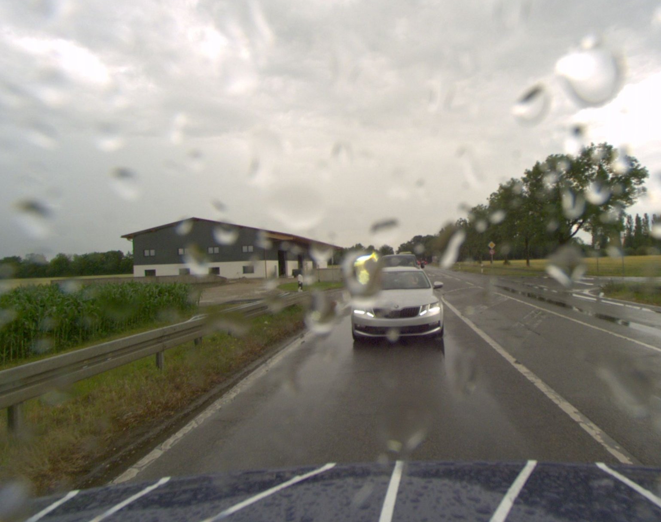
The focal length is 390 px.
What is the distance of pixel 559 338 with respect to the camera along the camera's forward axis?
23.5 feet

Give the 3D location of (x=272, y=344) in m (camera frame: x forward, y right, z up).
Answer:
(8.01, -1.06, -1.65)

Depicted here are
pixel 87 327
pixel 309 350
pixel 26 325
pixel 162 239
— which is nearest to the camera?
pixel 309 350

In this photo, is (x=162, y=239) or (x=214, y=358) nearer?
(x=214, y=358)

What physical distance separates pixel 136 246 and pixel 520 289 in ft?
222

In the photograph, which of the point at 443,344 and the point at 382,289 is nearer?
the point at 443,344

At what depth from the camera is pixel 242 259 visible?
69203 mm

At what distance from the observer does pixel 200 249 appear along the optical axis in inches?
2771

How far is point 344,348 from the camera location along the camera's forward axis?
24.8 ft

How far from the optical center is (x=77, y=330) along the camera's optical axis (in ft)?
44.6

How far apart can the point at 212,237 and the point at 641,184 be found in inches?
2418

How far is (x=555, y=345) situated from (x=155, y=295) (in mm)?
16830

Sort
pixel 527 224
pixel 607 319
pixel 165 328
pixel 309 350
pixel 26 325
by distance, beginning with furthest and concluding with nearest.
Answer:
pixel 527 224 > pixel 165 328 > pixel 26 325 > pixel 607 319 > pixel 309 350

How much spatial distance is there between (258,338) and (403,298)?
3149 millimetres

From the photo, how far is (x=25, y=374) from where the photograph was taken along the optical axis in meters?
10.5

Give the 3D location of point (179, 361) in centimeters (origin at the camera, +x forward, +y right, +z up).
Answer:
(703, -239, -167)

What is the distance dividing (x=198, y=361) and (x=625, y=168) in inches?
1560

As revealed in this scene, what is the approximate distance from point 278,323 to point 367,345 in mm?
3917

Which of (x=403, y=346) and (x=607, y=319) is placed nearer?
(x=403, y=346)

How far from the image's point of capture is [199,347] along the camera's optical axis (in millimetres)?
7987

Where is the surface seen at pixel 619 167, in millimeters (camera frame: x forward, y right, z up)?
(32177, 26824, 8757)

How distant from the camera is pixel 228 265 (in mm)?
69620

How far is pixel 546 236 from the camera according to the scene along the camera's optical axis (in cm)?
4033
